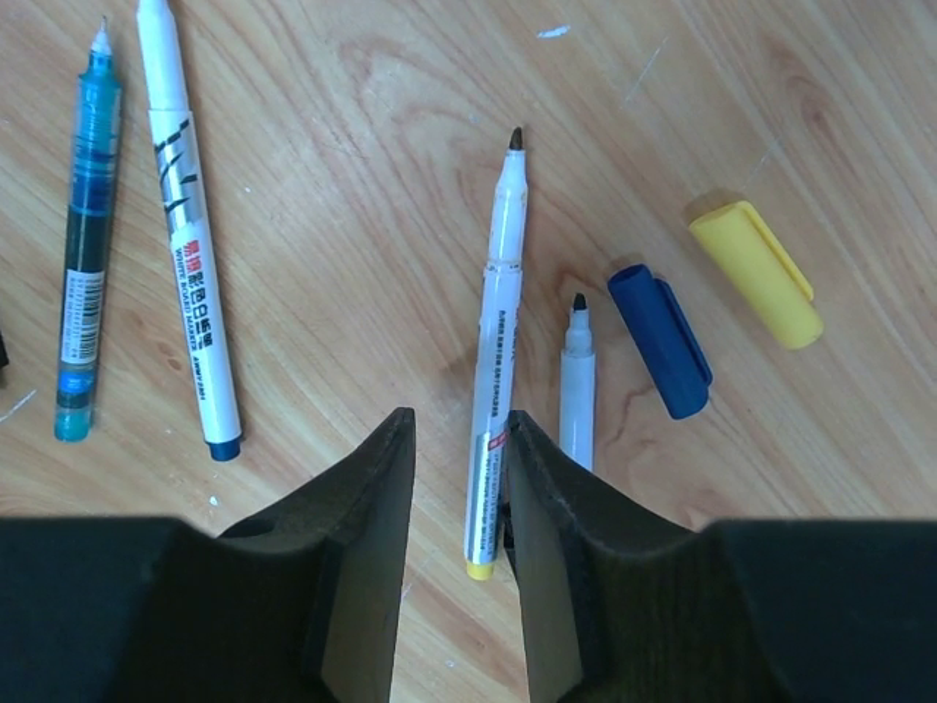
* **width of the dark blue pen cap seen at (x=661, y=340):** 0.015 metres
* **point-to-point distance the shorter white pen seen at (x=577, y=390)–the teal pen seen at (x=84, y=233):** 0.139 metres
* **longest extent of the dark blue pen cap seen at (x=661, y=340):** 0.042 metres
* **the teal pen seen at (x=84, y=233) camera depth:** 0.151 metres
